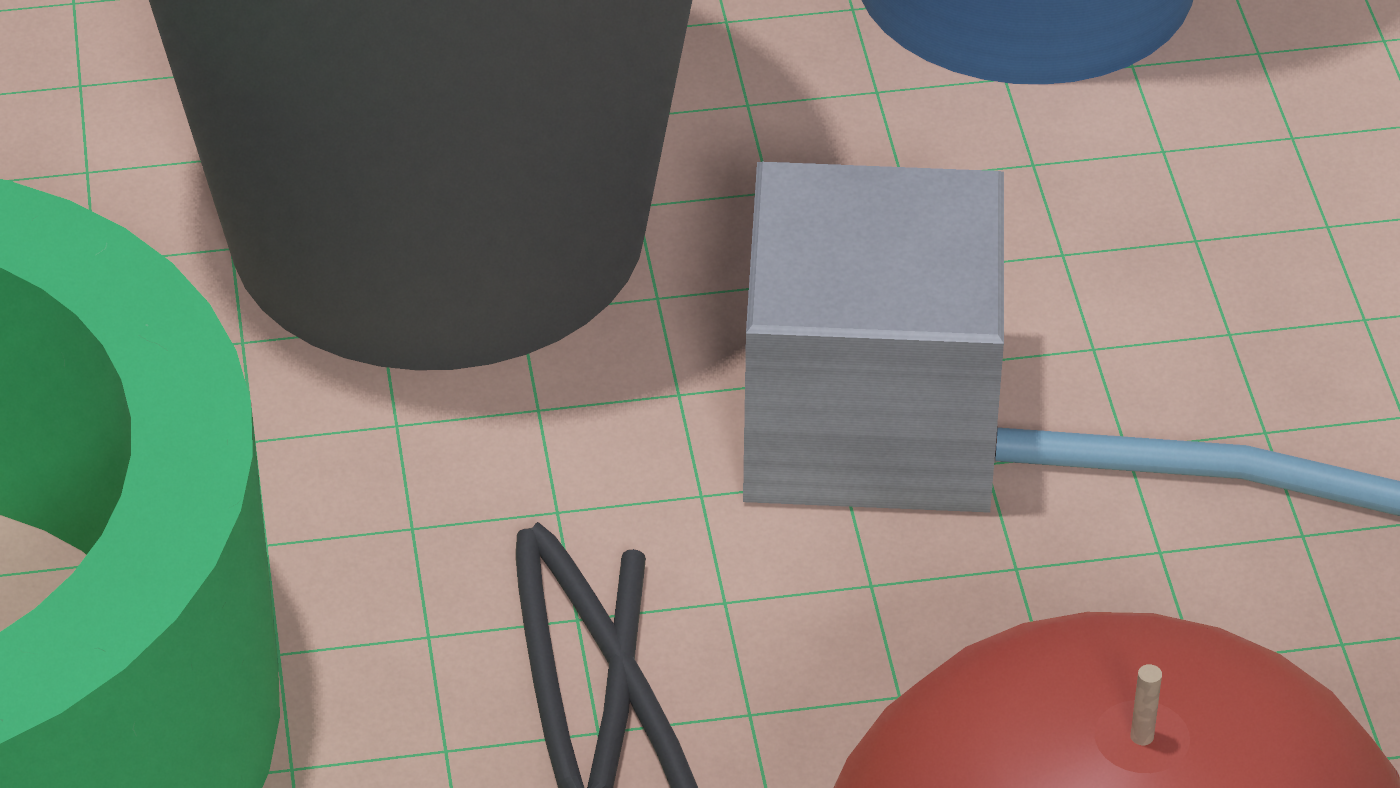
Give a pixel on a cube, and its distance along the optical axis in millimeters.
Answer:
[874, 336], 522 millimeters

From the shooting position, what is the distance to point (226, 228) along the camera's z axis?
565 millimetres

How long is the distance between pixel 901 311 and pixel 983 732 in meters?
0.10

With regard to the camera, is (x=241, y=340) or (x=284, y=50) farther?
(x=241, y=340)

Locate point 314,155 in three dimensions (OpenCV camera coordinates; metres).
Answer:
(-0.050, -0.031, 0.530)

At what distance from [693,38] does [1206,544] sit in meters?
0.12

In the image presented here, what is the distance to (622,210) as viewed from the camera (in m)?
0.56

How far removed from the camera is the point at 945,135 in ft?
1.97

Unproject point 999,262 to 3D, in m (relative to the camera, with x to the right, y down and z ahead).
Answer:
(0.039, -0.017, 0.531)

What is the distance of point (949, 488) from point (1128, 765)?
4.56 inches

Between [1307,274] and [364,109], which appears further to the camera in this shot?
[1307,274]

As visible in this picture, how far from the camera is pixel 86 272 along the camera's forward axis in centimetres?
50.7

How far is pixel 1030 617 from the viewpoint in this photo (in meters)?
0.53

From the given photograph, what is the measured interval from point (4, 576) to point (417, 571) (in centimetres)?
5.5

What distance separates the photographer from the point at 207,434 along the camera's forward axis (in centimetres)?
48.7

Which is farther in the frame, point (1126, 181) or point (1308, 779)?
point (1126, 181)

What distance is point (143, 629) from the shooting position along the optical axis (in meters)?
0.47

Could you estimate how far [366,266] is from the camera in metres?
0.55
